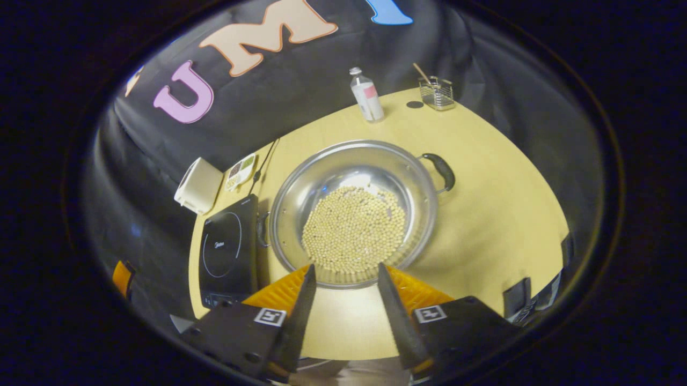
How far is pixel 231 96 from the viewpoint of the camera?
0.39 m

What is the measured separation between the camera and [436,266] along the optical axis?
21.4 cm

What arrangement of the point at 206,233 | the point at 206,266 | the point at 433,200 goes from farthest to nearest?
the point at 206,233
the point at 206,266
the point at 433,200

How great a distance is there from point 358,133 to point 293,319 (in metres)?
0.48

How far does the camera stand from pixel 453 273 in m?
0.20

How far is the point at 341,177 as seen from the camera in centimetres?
35.8

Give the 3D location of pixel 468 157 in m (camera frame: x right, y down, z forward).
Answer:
(0.261, -0.095, 0.284)

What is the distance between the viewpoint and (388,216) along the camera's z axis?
11.54 inches

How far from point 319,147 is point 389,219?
326 millimetres

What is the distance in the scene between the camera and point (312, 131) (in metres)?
0.56

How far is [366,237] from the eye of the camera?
287mm

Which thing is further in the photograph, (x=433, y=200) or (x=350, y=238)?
(x=350, y=238)

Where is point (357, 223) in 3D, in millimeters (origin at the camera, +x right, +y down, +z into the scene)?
(23, 54, 307)

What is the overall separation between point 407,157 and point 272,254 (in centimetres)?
34.7

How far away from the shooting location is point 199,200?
0.51 metres

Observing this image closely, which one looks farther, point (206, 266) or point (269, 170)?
point (269, 170)

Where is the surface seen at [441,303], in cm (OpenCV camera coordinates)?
(5.9, 7.3, 7.3)

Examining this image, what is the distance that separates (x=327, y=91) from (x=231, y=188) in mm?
530

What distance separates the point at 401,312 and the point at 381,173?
0.28 metres

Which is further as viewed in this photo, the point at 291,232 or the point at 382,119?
the point at 382,119

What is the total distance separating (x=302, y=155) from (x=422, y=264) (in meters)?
0.45

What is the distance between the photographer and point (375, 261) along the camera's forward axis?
0.26 m

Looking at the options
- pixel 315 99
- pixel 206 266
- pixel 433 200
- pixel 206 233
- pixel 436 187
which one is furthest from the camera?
pixel 315 99
